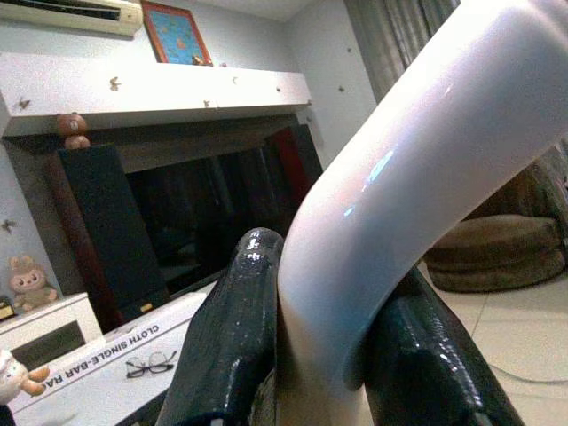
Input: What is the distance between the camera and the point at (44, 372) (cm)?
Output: It's 74 cm away.
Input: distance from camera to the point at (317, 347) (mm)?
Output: Roughly 66 mm.
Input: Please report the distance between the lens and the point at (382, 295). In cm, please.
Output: It's about 6 cm away.
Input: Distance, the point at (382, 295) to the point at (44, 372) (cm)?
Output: It's about 90 cm.
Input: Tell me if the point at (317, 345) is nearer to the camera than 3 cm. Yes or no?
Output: No.
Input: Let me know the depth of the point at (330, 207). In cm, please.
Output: That's 6 cm.
